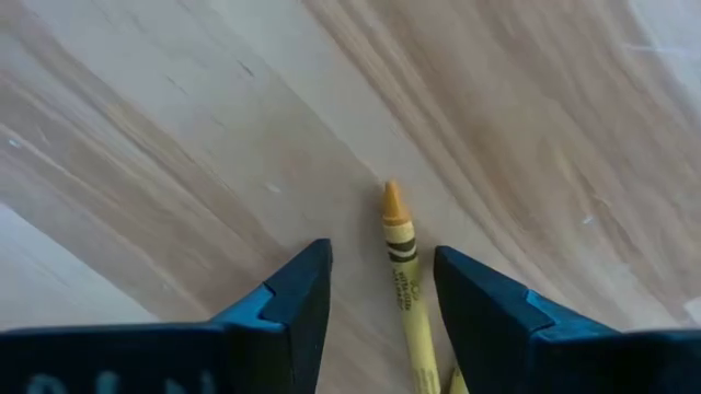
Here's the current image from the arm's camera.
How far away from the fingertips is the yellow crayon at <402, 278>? 0.3 inches
